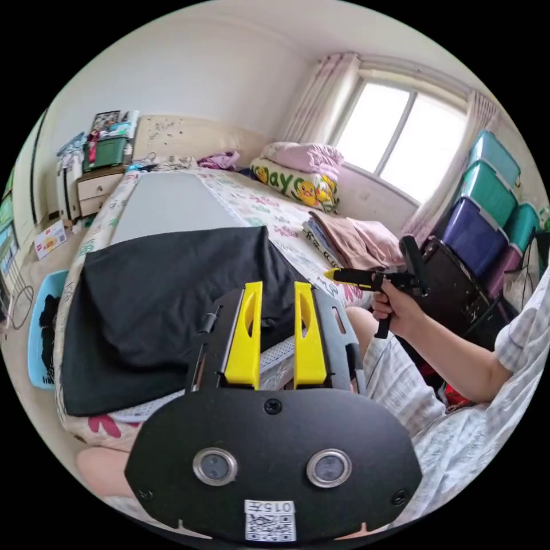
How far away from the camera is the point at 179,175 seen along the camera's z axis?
3.199 feet

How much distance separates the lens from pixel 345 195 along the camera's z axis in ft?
4.890

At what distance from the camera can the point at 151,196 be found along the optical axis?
56.0cm

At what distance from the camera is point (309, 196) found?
1243 mm

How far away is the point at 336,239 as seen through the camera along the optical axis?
2.072 feet

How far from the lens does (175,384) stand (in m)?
0.168

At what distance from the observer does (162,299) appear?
24.3cm

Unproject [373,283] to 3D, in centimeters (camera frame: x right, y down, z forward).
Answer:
(14.6, 0.6, 21.5)

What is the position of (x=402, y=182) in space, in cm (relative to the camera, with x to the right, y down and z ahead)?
(129.3, -100.0, 115.0)

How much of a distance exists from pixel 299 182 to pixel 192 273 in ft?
4.063

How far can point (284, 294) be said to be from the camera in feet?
1.205

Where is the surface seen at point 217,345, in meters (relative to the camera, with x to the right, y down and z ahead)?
(-0.029, 0.032, 0.072)

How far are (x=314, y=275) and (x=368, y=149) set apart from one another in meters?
1.931

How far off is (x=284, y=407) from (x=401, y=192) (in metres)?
1.794

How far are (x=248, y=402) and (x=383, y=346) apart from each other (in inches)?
13.22

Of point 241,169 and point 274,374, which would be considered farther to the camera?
point 241,169

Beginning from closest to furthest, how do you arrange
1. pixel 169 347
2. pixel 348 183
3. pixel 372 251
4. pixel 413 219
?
pixel 169 347
pixel 372 251
pixel 413 219
pixel 348 183

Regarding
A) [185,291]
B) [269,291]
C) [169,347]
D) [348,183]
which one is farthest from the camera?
[348,183]

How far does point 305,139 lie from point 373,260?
185.1 centimetres

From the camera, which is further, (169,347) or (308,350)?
(169,347)

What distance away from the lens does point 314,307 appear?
0.096 m

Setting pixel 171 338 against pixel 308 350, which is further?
pixel 171 338

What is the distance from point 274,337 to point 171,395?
7.80 inches
